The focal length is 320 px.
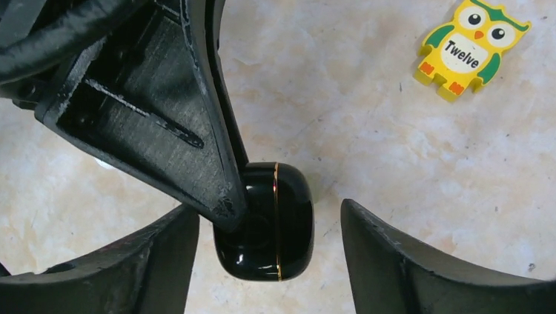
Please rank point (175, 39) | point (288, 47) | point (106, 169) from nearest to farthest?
1. point (175, 39)
2. point (288, 47)
3. point (106, 169)

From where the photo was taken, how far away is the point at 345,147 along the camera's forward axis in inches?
10.14

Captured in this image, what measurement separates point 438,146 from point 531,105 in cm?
7.0

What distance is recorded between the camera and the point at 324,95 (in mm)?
266

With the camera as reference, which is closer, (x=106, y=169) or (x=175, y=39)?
(x=175, y=39)

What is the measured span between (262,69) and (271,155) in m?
0.08

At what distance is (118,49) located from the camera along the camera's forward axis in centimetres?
11.6

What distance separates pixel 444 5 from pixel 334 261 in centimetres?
21.9

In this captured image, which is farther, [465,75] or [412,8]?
[412,8]

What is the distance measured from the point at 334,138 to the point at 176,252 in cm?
17.8

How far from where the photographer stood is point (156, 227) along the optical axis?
106mm

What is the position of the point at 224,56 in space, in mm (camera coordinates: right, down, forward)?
(-49, -91, 292)

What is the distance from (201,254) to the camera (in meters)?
0.28

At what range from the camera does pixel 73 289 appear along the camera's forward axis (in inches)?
2.14

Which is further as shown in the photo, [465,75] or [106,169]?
[106,169]

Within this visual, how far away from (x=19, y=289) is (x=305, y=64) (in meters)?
0.26

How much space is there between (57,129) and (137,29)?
4.6 cm

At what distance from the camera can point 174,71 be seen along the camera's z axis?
11.8 cm

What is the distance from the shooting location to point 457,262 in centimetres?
8.0

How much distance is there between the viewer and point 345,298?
245mm

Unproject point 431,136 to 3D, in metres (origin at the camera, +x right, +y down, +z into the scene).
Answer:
(0.117, -0.016, 0.244)

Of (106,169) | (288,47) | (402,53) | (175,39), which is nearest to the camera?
(175,39)

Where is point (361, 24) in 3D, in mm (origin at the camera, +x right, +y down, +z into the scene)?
(69, -109, 266)
